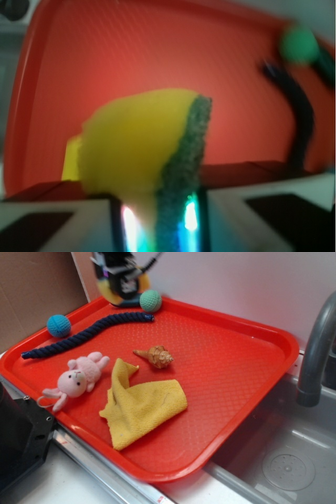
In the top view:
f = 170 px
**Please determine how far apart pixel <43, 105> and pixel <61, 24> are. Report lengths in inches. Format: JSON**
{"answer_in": 3.6}

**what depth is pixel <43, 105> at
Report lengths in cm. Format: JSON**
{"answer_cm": 18.3}

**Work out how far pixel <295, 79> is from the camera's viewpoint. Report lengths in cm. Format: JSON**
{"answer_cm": 18.5}

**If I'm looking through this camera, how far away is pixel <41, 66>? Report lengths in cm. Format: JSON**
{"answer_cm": 18.0}

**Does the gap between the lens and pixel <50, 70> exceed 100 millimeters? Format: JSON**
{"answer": true}

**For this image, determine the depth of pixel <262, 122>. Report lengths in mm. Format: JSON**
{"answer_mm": 187}

